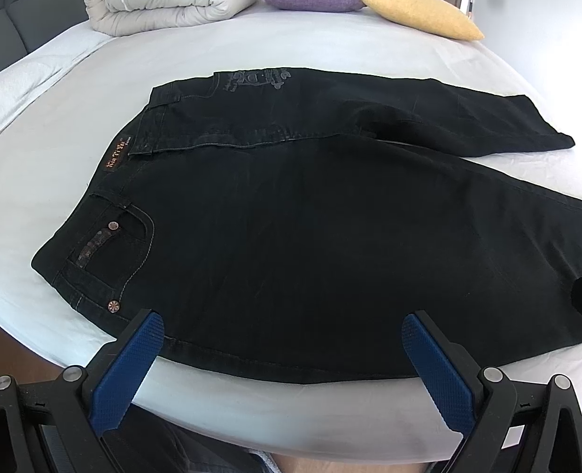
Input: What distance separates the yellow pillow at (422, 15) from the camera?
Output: 74.5 centimeters
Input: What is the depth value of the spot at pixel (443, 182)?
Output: 28.0 centimeters
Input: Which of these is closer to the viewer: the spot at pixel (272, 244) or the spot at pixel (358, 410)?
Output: the spot at pixel (358, 410)
